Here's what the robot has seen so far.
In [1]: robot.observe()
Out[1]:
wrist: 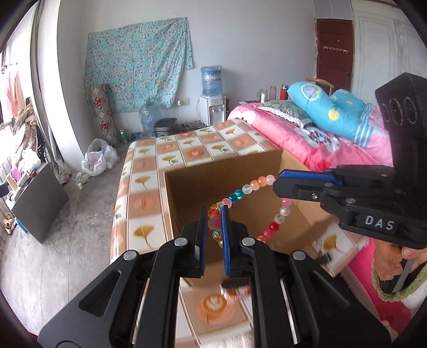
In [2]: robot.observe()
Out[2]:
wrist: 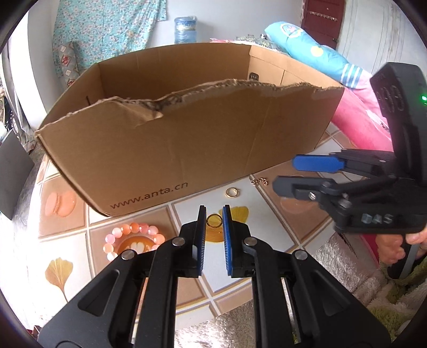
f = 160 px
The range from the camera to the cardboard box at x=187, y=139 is 10.8 centimeters.
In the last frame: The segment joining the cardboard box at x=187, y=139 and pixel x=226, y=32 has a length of 232.2 centimeters.
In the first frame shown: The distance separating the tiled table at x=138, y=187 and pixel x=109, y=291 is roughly 45.8 centimeters.
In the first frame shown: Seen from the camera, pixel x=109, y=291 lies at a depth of 4.2 centimeters.
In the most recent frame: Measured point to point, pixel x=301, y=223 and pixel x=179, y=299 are 13.8 centimeters apart.
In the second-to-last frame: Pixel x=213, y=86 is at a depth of 178.2 centimeters.
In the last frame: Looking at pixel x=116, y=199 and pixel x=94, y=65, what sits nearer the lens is pixel x=116, y=199.
